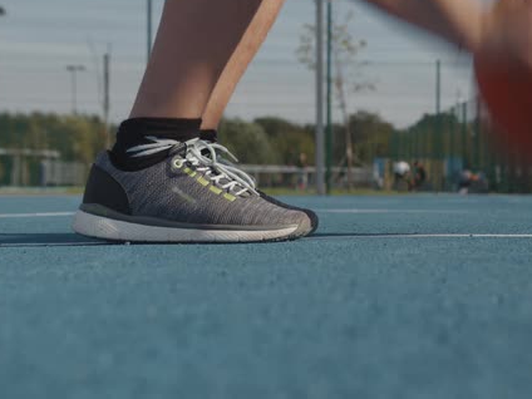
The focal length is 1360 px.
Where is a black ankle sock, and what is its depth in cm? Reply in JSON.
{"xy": [149, 129], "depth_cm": 167.2}
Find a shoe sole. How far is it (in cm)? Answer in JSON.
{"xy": [168, 234], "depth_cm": 166.9}
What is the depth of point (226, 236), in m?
1.661
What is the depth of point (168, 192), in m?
1.677
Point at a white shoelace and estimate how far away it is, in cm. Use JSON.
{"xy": [205, 162], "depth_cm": 170.9}
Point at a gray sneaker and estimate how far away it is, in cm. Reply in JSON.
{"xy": [183, 201], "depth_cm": 167.0}
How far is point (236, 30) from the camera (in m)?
1.653
